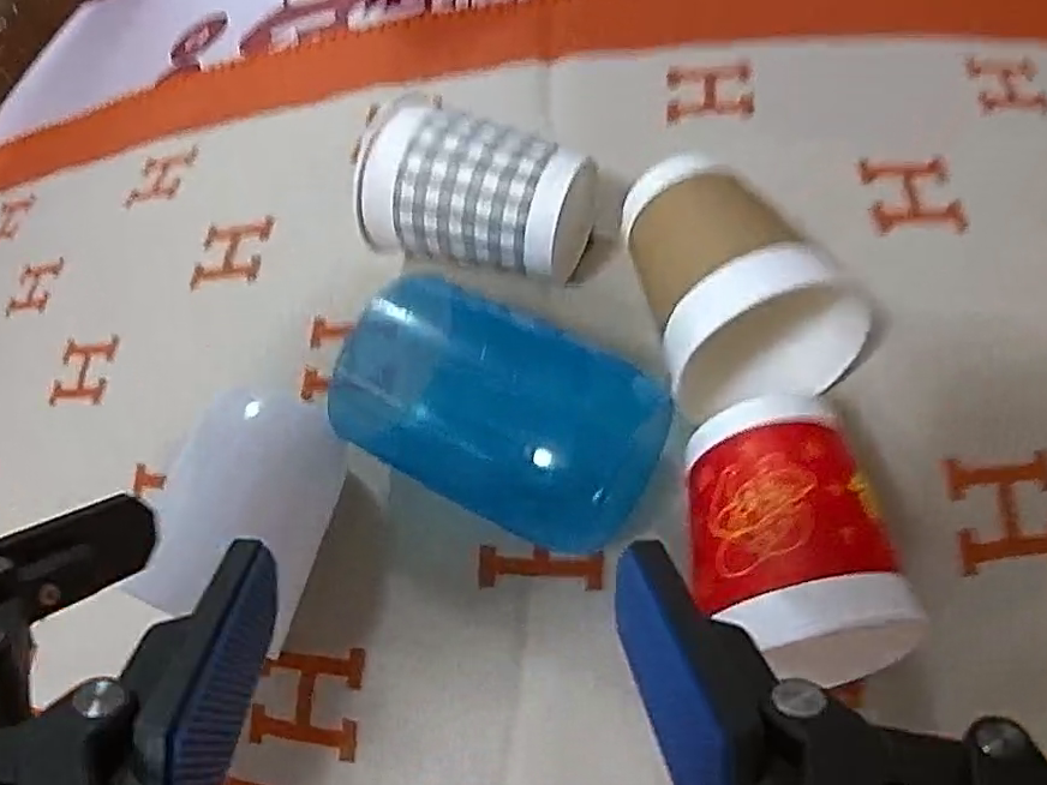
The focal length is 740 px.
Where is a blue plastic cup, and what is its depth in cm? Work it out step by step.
Position in the image: (533, 427)
Edges: (452, 501), (543, 320)
Size in the image = sqrt((543 - 452)**2 + (501 - 320)**2) = 203 px
Real size ~ 6.6 cm
Depth = focal length * real size / size in the image = 740 * 6.6 / 203 = 24.1 cm
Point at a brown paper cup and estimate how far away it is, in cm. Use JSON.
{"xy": [753, 309], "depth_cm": 20.7}
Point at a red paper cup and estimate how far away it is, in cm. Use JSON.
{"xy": [793, 557], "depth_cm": 16.6}
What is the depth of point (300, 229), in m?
0.381
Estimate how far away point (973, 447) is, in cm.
21.6
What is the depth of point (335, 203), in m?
0.383
